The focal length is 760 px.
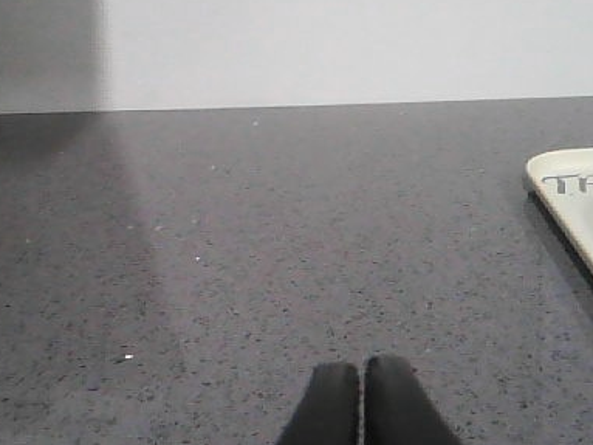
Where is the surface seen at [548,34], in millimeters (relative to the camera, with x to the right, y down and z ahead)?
(221, -165, 656)

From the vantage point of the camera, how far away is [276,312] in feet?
1.185

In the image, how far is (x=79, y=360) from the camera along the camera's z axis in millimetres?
335

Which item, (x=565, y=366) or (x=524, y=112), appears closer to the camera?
(x=565, y=366)

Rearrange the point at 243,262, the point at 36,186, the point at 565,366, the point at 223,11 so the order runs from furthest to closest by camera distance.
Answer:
1. the point at 223,11
2. the point at 36,186
3. the point at 243,262
4. the point at 565,366

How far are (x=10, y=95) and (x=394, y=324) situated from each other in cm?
51.7

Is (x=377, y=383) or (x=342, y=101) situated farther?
(x=342, y=101)

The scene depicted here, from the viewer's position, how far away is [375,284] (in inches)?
14.94

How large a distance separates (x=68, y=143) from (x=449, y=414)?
449 millimetres

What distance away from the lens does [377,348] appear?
327 millimetres

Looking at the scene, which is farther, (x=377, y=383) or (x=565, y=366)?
(x=565, y=366)

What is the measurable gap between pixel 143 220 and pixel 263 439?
0.227m

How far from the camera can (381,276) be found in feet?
1.273

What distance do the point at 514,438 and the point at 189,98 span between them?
0.514 m

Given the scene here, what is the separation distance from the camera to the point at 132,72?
708mm

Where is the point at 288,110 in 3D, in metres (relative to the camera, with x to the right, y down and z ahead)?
(-0.007, -0.101, 0.691)

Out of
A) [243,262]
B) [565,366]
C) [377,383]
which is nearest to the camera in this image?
[377,383]

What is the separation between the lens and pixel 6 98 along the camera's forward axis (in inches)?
28.65

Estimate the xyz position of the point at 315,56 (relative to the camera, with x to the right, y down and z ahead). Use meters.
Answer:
(0.017, -0.149, 0.684)

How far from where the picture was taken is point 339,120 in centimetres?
65.5

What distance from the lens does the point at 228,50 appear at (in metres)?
0.691

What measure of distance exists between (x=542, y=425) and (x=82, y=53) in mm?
563

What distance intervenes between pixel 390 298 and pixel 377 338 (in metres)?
0.038
